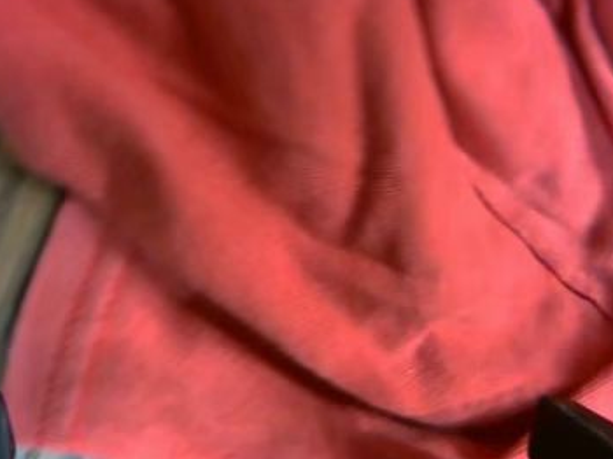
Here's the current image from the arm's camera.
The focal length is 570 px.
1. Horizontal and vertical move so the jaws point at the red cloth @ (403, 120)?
Roughly 2.6 cm right and 3.8 cm up.
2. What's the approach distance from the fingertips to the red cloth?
Around 5.0 cm to go.
